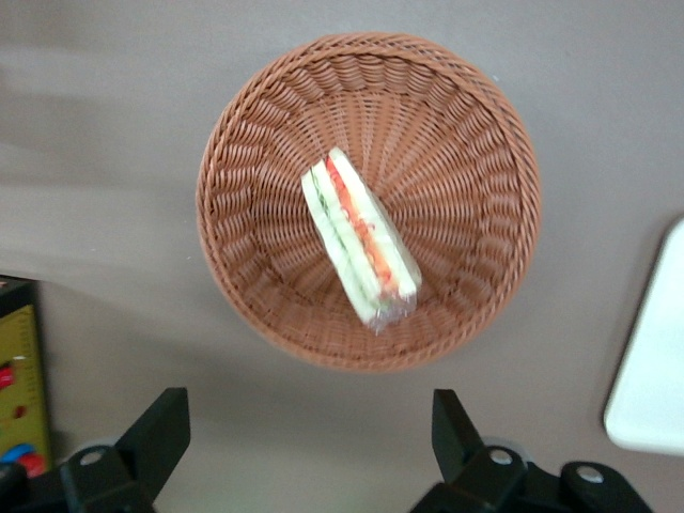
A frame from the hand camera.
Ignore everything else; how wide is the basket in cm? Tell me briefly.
My estimate is 28.8 cm.
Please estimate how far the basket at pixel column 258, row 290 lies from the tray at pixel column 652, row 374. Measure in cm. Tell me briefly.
Roughly 42.3 cm.
